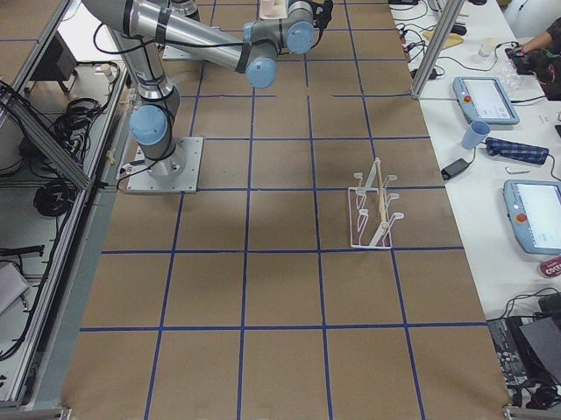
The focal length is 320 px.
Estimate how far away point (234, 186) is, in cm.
118.4
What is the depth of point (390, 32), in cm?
164.4
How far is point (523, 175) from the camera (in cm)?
128.4
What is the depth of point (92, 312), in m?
0.97
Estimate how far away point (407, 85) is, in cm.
143.0
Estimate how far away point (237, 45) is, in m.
0.79
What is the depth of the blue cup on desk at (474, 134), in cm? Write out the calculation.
Edge pixels: (465, 146), (484, 121)
Actual span ≈ 12.2 cm
Span in the image = sqrt((484 - 465)^2 + (146 - 121)^2) = 31 px
Distance = focal length * actual span / span in the image = 320 * 12.2 / 31 = 125.9 cm
